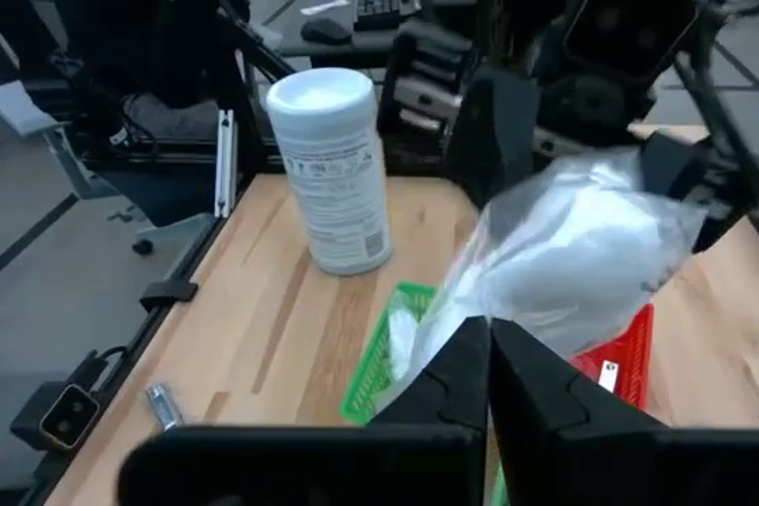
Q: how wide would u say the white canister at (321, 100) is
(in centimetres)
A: 9.7 cm
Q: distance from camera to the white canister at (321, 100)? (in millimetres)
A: 428 mm
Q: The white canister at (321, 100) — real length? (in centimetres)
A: 23.0 cm
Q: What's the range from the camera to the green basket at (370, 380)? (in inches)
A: 16.3 in
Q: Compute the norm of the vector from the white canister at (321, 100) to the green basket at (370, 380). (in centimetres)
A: 26.4 cm
